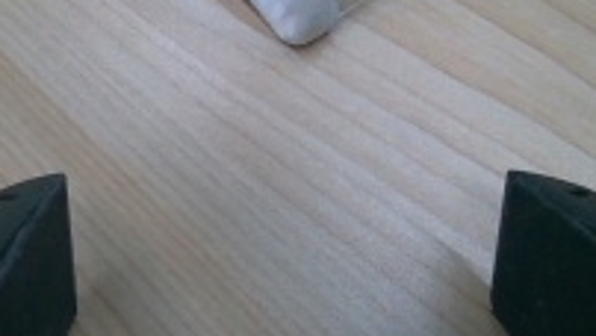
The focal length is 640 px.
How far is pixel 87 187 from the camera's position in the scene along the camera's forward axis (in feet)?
0.36

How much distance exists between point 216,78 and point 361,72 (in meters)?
0.03

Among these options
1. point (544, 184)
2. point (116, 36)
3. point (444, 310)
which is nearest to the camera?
point (544, 184)

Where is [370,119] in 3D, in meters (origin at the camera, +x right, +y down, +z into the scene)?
(0.013, -0.009, 0.124)

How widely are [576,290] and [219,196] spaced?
0.06 m

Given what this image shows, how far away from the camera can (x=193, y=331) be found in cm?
10.0

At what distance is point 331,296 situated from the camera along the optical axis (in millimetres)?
106

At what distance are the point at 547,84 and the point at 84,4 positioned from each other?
0.316 ft

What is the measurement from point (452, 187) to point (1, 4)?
99mm

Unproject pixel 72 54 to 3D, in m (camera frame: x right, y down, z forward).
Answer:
(-0.046, -0.023, 0.126)

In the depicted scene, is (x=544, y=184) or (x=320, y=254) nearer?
(x=544, y=184)

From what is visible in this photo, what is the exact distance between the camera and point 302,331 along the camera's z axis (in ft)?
0.34

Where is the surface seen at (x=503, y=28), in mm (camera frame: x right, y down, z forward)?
(42, -29, 139)

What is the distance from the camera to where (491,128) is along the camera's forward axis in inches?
4.95

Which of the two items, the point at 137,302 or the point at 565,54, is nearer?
the point at 137,302

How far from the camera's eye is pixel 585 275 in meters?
0.07

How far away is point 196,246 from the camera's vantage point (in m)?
0.11

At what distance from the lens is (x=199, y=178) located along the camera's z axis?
114 millimetres

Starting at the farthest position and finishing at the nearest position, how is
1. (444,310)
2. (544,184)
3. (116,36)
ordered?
(116,36), (444,310), (544,184)

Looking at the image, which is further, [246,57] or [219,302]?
[246,57]

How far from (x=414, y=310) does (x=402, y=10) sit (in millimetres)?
66

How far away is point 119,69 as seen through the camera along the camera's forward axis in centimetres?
12.5

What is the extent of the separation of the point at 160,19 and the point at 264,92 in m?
0.03
